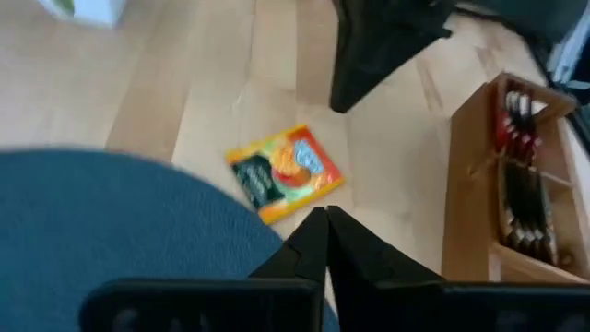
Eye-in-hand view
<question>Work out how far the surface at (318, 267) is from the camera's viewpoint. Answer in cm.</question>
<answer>6.4 cm</answer>
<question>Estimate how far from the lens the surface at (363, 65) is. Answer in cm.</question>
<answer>18.1 cm</answer>
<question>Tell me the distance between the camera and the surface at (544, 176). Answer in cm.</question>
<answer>22.7 cm</answer>
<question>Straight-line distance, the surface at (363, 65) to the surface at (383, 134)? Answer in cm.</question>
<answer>11.2 cm</answer>
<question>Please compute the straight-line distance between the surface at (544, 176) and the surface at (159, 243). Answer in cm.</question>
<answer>28.4 cm</answer>
